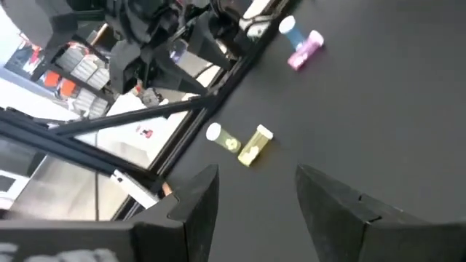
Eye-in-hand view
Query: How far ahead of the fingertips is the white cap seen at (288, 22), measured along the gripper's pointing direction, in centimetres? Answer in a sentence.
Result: Ignoring sideways offset, the white cap seen at (288, 22) is ahead of the fingertips along the gripper's pointing direction by 32.6 centimetres.
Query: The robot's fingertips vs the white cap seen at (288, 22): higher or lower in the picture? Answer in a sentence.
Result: In the picture, the robot's fingertips appear lower than the white cap seen at (288, 22).
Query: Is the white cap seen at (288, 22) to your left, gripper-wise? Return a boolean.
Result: false
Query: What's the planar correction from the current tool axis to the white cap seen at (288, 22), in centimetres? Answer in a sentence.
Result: It's 7.8 centimetres right and 9.0 centimetres up in the gripper's frame.
